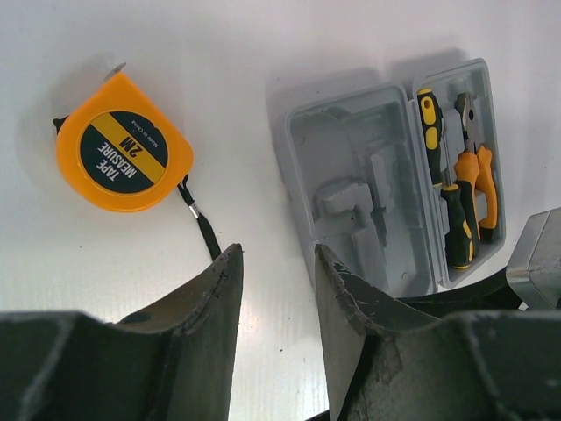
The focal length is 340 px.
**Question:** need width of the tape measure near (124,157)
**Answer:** about 5.6 centimeters

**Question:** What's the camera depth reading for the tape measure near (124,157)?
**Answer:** about 16.9 centimeters

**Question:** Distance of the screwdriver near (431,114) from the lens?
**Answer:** about 28.6 centimeters

